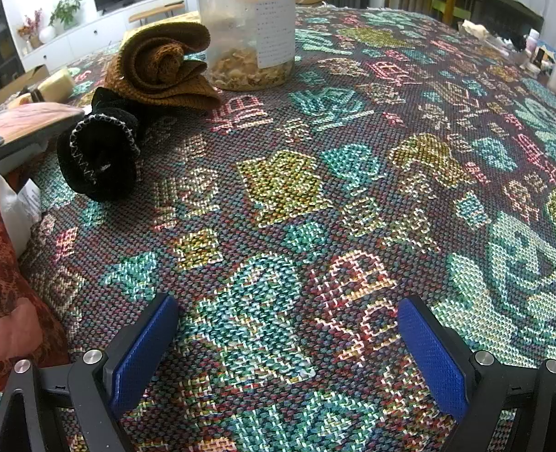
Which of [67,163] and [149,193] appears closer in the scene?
[67,163]

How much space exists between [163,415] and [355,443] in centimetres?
7.7

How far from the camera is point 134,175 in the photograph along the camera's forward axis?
15.9cm

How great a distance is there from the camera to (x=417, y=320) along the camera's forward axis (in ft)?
0.30

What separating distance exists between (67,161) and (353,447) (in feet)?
0.60

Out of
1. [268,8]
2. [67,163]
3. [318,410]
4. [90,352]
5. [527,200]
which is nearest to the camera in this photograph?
[90,352]

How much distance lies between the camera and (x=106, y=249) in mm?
138

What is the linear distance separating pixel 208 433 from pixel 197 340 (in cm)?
4.1

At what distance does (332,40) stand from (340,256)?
0.31 metres

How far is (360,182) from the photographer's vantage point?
0.521 ft

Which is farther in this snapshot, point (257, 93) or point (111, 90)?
point (257, 93)

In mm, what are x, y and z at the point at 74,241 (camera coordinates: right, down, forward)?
(-125, 10, 142)

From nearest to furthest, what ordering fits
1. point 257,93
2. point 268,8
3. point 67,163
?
point 67,163 → point 268,8 → point 257,93

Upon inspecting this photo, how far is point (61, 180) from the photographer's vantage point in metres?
0.17

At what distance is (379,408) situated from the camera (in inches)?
3.51

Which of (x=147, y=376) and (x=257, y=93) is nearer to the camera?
(x=147, y=376)

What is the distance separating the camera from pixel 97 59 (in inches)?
14.11

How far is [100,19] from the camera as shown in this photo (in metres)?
1.73

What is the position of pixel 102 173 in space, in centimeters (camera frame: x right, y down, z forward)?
(-9.3, -2.7, 12.7)

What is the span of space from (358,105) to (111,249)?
20.5 cm

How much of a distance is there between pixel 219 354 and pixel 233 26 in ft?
0.73

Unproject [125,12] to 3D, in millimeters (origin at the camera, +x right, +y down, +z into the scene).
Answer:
(-1442, -1970, 1781)

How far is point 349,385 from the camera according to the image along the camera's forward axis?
0.10 metres
